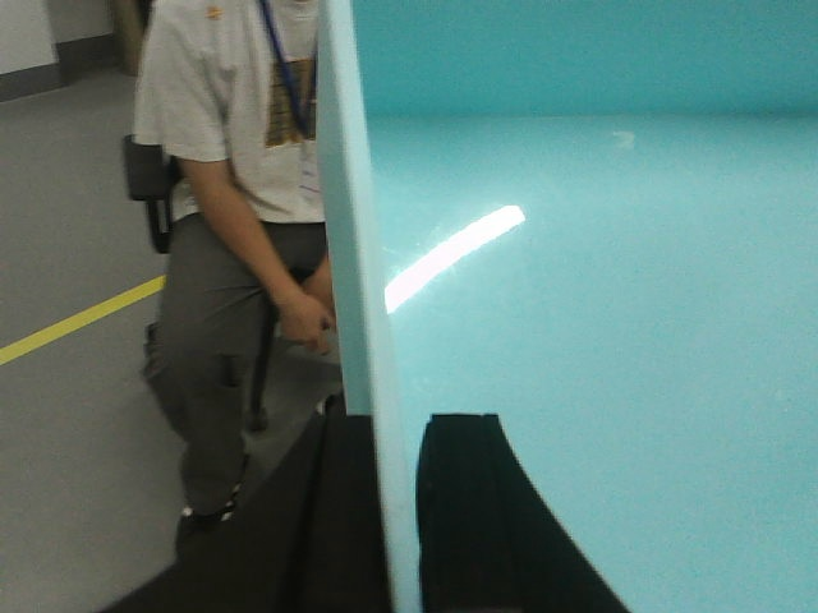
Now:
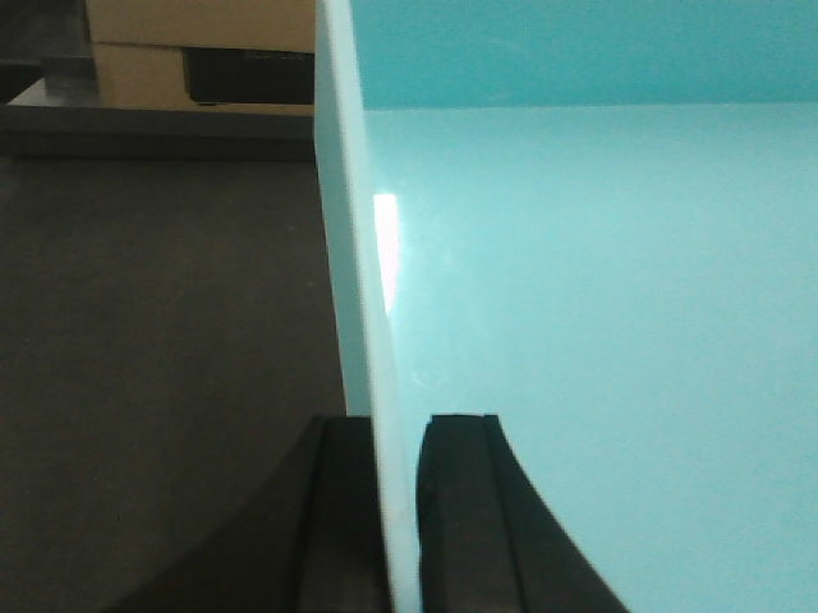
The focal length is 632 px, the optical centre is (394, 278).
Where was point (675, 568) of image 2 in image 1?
[697, 522]
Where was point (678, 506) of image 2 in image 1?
[699, 468]
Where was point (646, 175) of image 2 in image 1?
[671, 168]
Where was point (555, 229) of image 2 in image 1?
[587, 216]
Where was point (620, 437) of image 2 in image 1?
[646, 406]
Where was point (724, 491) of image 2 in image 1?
[742, 455]
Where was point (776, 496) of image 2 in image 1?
[790, 462]
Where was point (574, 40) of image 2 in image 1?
[606, 42]
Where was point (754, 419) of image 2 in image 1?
[771, 393]
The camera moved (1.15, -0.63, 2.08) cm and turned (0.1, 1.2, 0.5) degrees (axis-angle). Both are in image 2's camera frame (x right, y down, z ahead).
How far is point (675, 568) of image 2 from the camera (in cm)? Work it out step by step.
In image 1: (697, 522)
Lens distortion: small
With the camera's turn undone = (697, 522) rotated by (-0.1, -1.2, -0.5) degrees = (683, 518)
Parallax in y = 518 − 568 = -50 px
Pixels from centre = 518 − 278 = 240 px
Depth = (focal length × move down − pixels from centre × move ahead) / parallax = (632 × (-0.63) − 240 × 2.08) / (-50) = (-398.16 − 499.2) / (-50) = -897.36 / (-50) = 17.9 cm
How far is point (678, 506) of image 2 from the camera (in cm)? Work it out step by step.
In image 1: (699, 468)
Lens distortion: small
With the camera's turn undone = (699, 468) rotated by (-0.1, -1.2, -0.5) degrees = (685, 465)
Parallax in y = 465 − 506 = -41 px
Pixels from centre = 465 − 278 = 187 px
Depth = (focal length × move down − pixels from centre × move ahead) / parallax = (632 × (-0.63) − 187 × 2.08) / (-41) = (-398.16 − 388.96) / (-41) = -787.12 / (-41) = 19.2 cm
